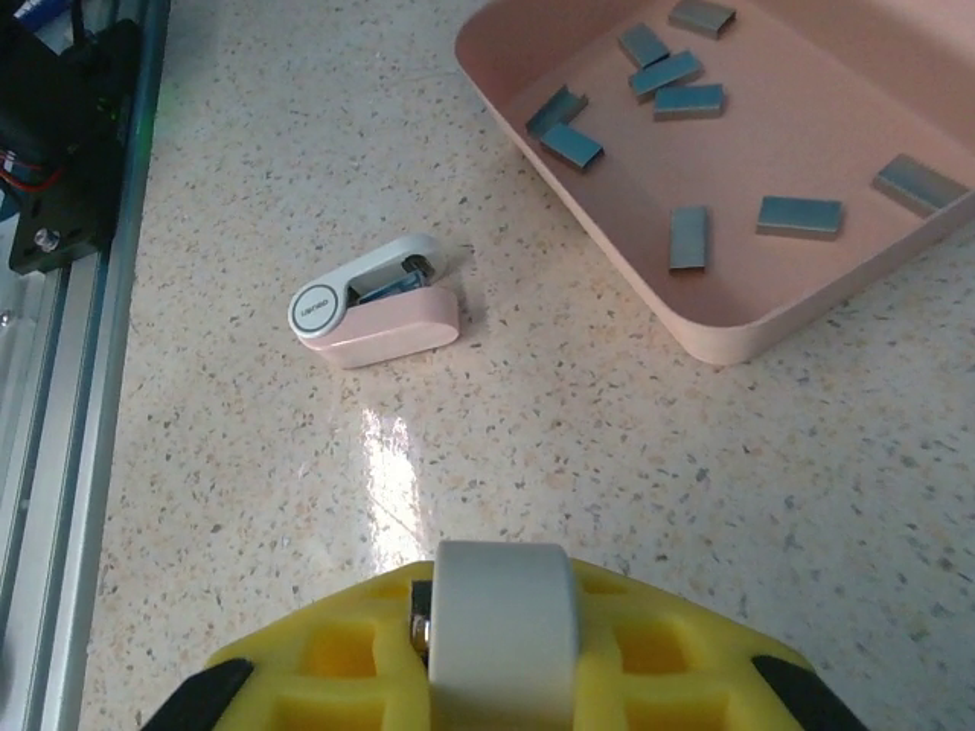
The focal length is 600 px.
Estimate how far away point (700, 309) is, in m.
0.210
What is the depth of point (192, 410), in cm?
27.4
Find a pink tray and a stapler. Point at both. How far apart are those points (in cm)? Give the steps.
Pink tray: at (838, 84), depth ≈ 22.4 cm
Stapler: at (374, 311), depth ≈ 22.9 cm
Difference across the image ≈ 19.6 cm
Depth difference = 22.9 − 22.4 = 0.5 cm
Total distance = √(difference across the image² + depth difference²) = √(19.6² + 0.5²) = 19.6 cm
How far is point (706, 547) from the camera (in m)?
0.183
